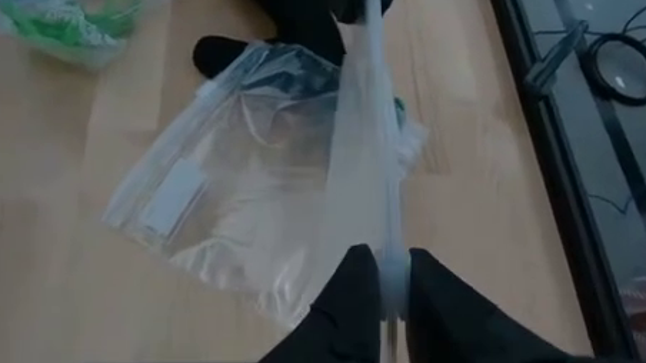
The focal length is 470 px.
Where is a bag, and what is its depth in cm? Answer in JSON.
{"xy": [216, 200], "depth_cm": 30.5}
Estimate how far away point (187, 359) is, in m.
0.261
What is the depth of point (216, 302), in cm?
27.8
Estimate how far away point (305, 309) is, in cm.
28.9
